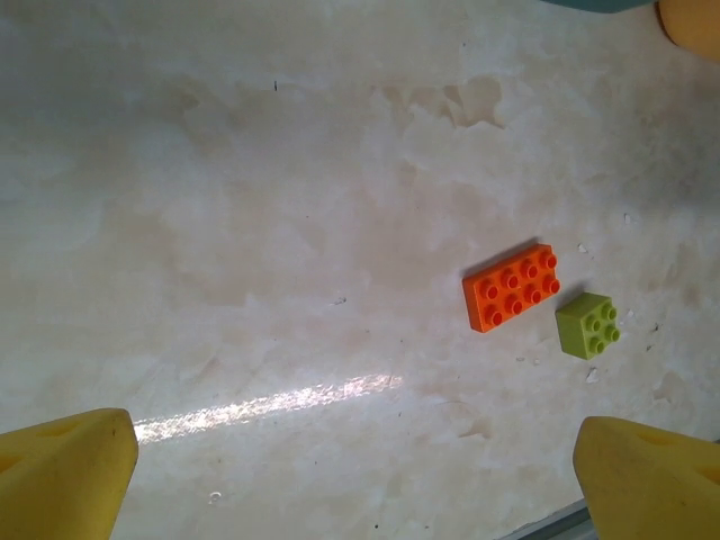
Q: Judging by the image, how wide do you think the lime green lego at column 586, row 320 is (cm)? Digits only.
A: 3.8
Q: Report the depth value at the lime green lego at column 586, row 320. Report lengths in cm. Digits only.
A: 27.9
